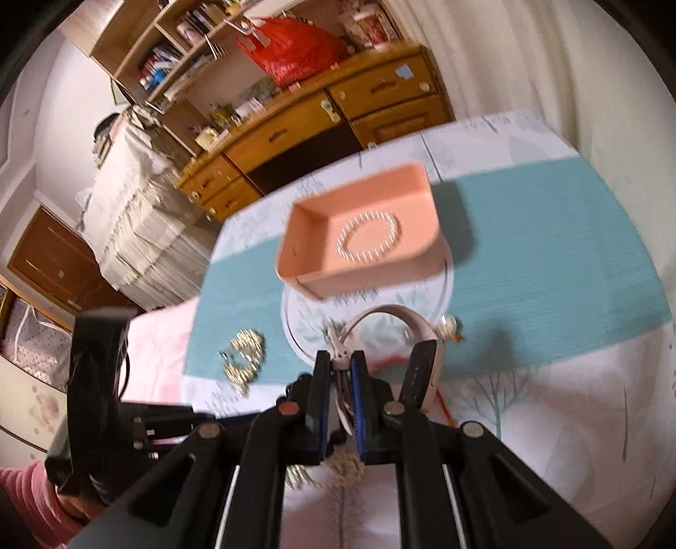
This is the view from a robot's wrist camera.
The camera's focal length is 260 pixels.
<question>From where the camera stands, is point (515, 442) or point (379, 394) closer?</question>
<answer>Point (379, 394)</answer>
<question>Estimate depth: point (292, 169). Give it in millimeters.</question>
<answer>~960 mm</answer>
<question>what's the real distance point (292, 169) to point (546, 362)
Give it in millimeters.</question>
<answer>~1043 mm</answer>
